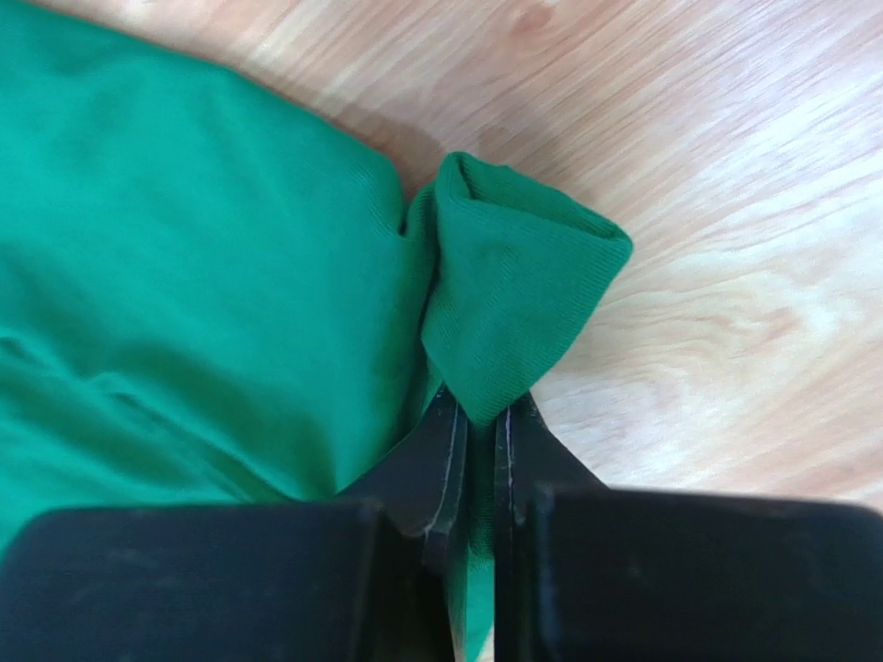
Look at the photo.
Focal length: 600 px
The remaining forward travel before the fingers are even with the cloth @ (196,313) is 3.3 cm.
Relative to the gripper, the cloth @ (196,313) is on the left.
